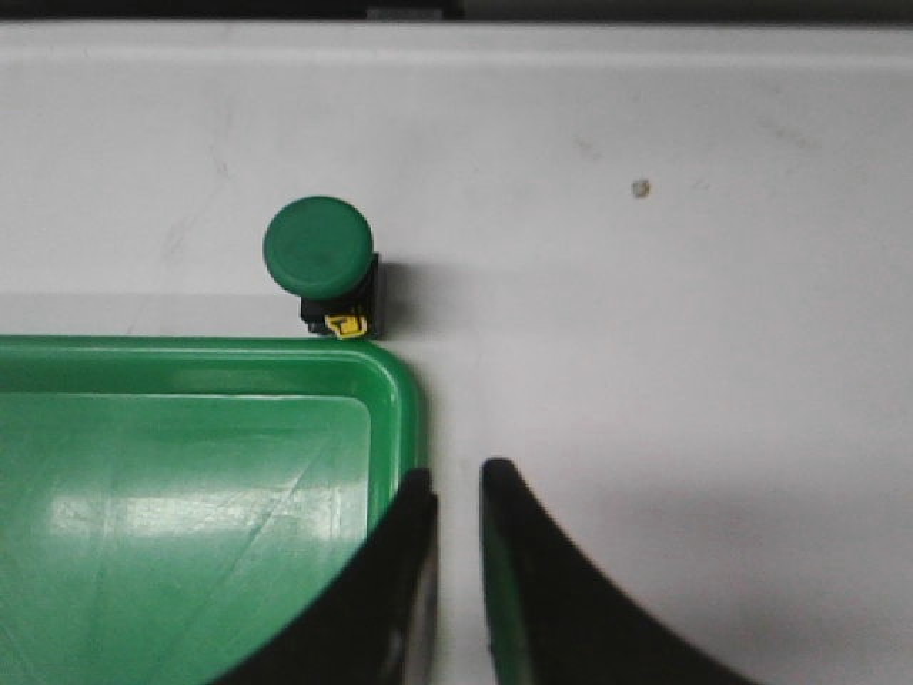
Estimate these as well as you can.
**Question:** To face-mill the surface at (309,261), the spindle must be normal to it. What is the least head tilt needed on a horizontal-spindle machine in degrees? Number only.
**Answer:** 85

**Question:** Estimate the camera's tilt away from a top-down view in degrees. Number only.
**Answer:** 14

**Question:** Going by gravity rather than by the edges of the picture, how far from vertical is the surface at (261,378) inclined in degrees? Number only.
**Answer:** 19

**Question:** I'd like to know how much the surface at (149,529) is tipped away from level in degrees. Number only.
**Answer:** 1

